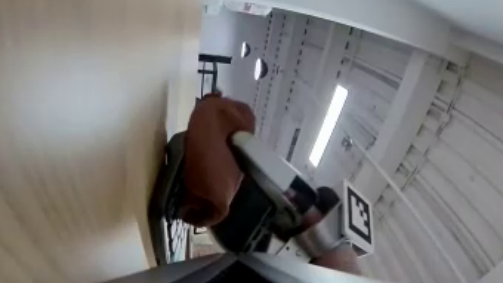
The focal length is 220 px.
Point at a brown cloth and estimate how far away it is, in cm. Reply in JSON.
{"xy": [210, 171], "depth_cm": 18.9}
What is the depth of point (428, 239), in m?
1.720
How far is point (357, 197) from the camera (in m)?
0.217
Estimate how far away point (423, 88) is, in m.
1.702
